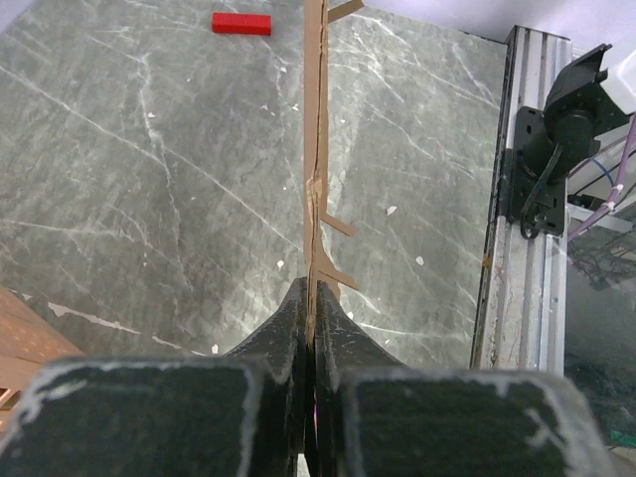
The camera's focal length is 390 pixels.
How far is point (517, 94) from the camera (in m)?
0.580
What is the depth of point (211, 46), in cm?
56.6
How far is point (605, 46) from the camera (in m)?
0.394
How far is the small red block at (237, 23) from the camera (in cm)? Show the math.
Actual size ≈ 8.6 cm
Edge pixels: (211, 22), (270, 25)
Size in pixels = √((270 − 211)² + (25 − 22)²) = 59 px
Distance from the camera = focal length × actual size / size in pixels = 390 × 8.6 / 59 = 56.8 cm
